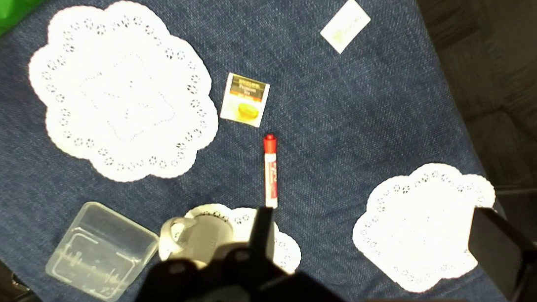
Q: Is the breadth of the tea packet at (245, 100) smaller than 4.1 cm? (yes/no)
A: no
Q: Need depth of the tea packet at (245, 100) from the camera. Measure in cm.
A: 51.0 cm
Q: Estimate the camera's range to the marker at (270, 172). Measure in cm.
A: 55.1 cm
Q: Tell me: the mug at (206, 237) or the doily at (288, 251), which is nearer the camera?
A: the mug
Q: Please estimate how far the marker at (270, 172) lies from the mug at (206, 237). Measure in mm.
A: 134 mm
